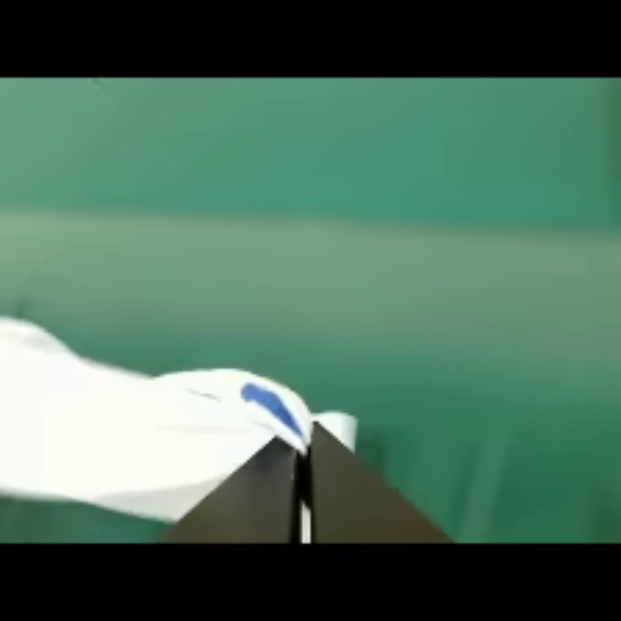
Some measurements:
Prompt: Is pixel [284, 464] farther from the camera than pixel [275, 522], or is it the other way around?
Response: Pixel [284, 464].

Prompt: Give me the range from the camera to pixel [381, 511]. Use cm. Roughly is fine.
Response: 11 centimetres.

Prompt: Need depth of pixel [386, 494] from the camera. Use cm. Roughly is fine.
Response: 12 centimetres.

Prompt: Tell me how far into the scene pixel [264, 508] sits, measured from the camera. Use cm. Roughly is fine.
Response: 12 centimetres.

